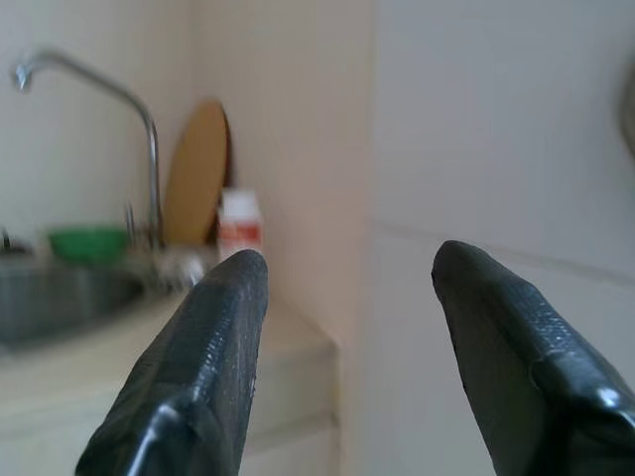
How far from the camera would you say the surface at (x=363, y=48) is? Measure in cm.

33.9 cm

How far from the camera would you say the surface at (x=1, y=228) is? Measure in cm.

80.0 cm

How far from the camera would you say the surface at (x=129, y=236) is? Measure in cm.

82.5 cm

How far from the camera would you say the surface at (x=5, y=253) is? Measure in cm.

78.1 cm

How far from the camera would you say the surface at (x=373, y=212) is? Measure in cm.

33.2 cm

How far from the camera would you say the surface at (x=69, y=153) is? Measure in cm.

81.2 cm

